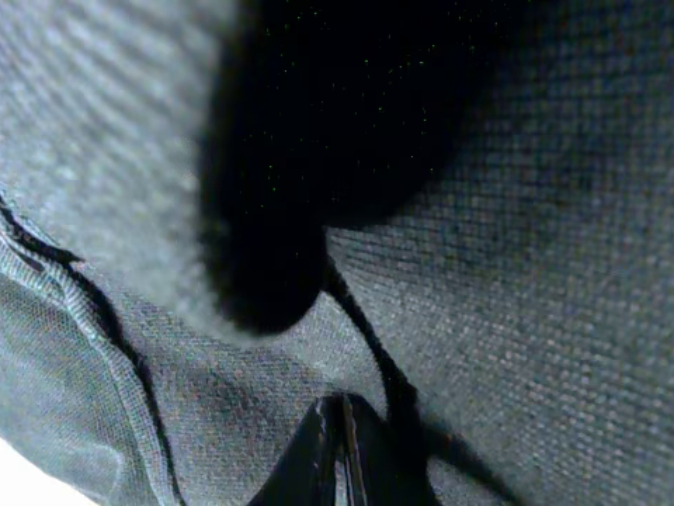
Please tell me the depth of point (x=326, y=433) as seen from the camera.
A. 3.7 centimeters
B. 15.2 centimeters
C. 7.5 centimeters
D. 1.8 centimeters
C
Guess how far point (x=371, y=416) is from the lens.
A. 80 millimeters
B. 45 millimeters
A
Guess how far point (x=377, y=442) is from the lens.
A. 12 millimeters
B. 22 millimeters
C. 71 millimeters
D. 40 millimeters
C
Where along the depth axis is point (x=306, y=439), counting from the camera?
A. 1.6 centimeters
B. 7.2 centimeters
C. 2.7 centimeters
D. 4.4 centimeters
B
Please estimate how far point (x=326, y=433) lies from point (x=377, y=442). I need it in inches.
0.4 inches
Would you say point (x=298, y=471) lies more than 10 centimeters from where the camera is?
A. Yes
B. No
B
